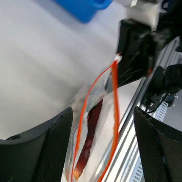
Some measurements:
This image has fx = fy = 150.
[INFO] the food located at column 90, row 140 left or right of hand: left
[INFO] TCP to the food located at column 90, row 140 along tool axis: 7.4 centimetres
